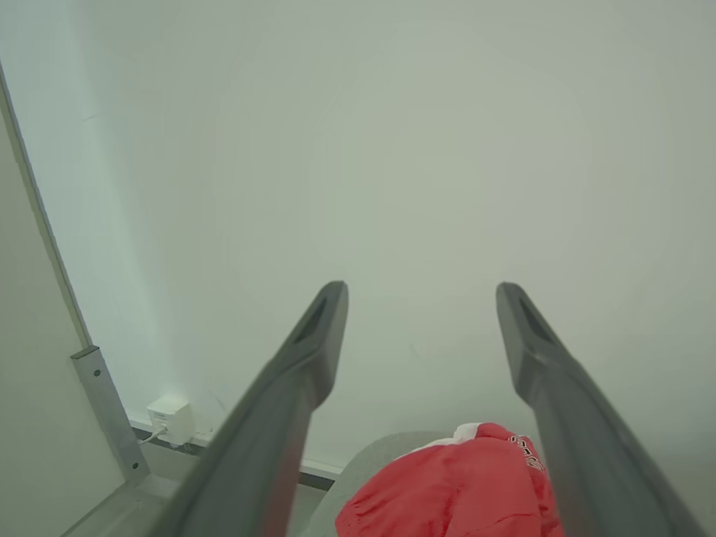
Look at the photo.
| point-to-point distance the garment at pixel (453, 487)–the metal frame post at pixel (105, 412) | 29.1 in |
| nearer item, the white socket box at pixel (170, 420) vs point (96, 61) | point (96, 61) |
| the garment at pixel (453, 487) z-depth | 10.4 in |
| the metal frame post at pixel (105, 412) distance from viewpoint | 29.3 in |
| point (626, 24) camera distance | 14.2 in |
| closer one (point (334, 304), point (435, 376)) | point (334, 304) |
